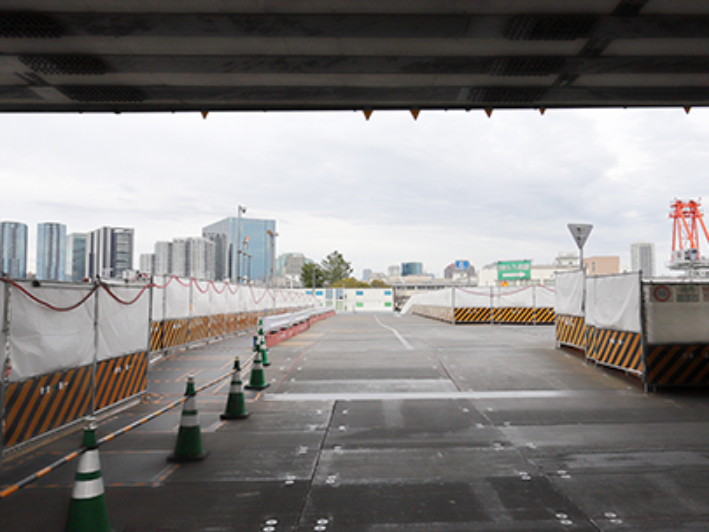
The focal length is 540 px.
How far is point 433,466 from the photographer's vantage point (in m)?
6.67

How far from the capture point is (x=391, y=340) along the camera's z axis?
24613 mm

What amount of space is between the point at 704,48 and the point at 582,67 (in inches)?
71.7

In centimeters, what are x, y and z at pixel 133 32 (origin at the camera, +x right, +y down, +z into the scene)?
(-316, -337, 801)

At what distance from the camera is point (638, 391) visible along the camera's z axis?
37.4ft

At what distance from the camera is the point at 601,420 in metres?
8.80

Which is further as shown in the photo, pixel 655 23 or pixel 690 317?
pixel 690 317

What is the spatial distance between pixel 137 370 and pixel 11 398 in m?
3.86

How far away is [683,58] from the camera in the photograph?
8.48 metres

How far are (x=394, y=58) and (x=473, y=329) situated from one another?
78.6 feet

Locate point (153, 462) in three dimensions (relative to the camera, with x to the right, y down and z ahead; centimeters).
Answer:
(-252, 249, 705)

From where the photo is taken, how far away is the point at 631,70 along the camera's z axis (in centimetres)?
903

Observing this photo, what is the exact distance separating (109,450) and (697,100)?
12048mm

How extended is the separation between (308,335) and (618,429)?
21919 millimetres

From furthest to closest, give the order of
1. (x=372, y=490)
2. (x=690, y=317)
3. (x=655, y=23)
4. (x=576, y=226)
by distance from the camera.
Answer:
1. (x=576, y=226)
2. (x=690, y=317)
3. (x=655, y=23)
4. (x=372, y=490)

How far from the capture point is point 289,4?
23.6ft

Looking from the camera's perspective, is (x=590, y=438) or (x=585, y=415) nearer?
(x=590, y=438)

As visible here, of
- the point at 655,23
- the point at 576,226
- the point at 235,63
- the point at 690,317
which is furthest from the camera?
the point at 576,226

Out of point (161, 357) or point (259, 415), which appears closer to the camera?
point (259, 415)

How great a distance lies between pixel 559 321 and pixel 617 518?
48.7 ft

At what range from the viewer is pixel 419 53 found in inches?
336

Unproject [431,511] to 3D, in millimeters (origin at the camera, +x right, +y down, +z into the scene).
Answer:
(762, 2398, 5253)

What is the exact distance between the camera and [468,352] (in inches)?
742
